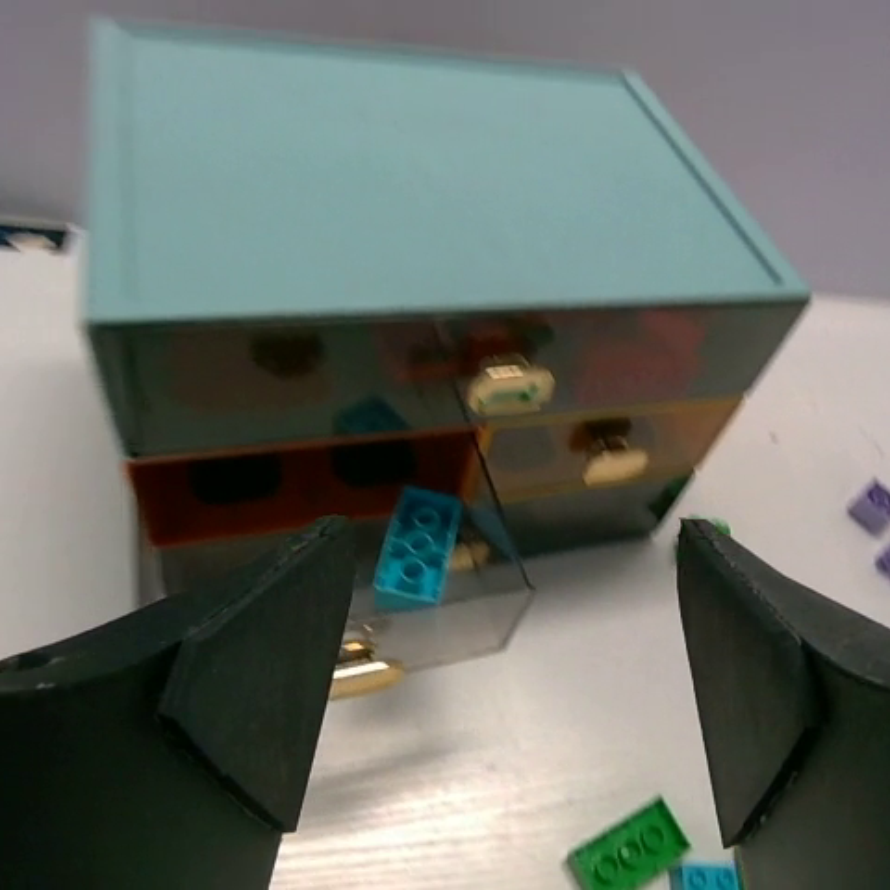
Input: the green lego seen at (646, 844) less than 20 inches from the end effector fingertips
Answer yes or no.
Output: Yes
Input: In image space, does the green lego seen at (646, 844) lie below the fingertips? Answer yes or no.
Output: Yes
